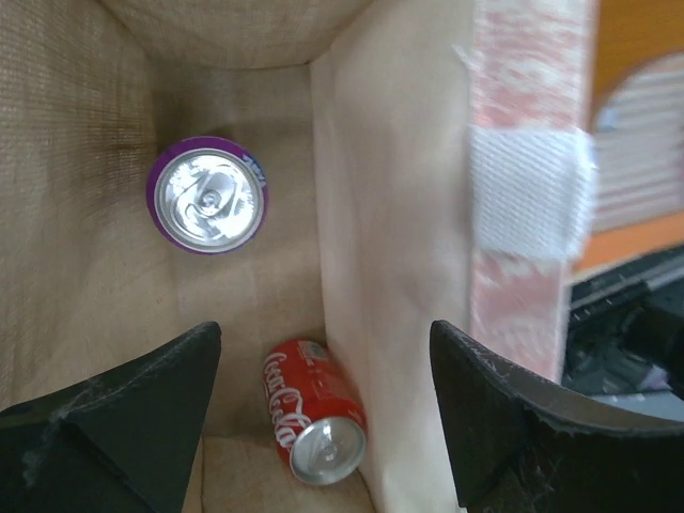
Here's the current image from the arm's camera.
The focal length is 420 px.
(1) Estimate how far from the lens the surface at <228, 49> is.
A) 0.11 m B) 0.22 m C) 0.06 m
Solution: B) 0.22 m
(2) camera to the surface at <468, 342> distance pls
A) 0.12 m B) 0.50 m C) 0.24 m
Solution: A) 0.12 m
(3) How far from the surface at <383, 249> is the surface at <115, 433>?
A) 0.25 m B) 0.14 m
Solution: B) 0.14 m
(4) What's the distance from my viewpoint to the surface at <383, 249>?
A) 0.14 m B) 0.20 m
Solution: B) 0.20 m
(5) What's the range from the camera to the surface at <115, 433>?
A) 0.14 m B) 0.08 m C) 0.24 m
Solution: B) 0.08 m
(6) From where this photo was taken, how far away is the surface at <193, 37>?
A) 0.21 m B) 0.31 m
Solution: A) 0.21 m
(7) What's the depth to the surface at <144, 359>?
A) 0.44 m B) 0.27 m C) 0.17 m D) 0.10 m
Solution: D) 0.10 m
